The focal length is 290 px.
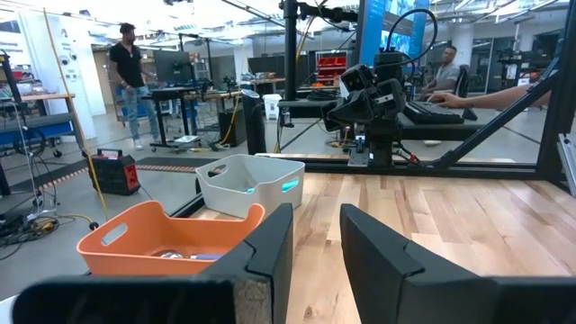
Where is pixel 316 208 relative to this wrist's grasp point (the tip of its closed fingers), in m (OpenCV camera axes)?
(0.040, 0.067, 0.465)

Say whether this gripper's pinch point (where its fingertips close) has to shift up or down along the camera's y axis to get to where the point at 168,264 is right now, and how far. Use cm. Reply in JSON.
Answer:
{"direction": "down", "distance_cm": 8.2}

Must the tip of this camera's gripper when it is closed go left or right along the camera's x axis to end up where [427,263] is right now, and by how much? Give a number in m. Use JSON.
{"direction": "right", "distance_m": 0.020}

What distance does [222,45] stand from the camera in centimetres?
502.3

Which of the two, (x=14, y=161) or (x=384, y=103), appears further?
(x=14, y=161)

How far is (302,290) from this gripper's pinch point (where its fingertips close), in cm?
28.2

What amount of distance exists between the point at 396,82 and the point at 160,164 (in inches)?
153.67

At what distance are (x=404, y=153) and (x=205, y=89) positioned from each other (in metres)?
4.50

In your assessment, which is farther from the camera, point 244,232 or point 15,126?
point 15,126

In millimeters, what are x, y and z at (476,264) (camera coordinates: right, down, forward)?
(249, 133, 387)

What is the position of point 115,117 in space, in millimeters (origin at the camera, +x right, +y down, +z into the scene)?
(-3472, -937, 5747)

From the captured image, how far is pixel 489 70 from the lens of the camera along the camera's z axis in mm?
4119

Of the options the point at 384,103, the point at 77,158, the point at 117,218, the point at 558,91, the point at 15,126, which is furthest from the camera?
the point at 77,158

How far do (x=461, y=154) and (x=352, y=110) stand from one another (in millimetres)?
325

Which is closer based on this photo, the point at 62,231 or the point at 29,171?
the point at 62,231

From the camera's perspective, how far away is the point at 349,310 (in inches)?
12.68

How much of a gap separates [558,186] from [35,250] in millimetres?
2835

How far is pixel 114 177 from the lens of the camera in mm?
2926

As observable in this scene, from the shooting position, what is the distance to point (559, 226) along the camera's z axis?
1.532ft

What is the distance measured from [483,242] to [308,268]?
10.55 inches

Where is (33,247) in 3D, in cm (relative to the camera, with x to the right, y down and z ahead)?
(-184.5, 59.8, 207.4)

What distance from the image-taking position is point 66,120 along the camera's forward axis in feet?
11.93

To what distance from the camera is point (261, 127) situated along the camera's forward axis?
2.11 metres

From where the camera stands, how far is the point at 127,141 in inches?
192.90

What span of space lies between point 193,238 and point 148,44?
5.59m

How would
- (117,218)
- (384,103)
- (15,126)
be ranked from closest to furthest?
(117,218) < (384,103) < (15,126)

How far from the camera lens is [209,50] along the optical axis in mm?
4949
